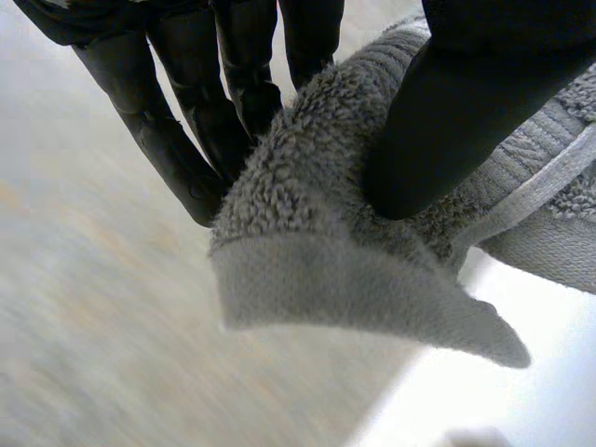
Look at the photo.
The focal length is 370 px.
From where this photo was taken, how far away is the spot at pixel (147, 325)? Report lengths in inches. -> Roughly 19.3 inches
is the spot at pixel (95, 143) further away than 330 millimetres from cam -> Yes
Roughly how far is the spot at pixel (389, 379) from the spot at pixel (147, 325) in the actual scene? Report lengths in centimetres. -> Roughly 36.2 centimetres
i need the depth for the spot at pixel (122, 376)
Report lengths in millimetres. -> Roughly 475 millimetres
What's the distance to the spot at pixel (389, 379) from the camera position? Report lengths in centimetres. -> Roughly 55.5 centimetres
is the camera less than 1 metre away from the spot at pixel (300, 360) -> Yes
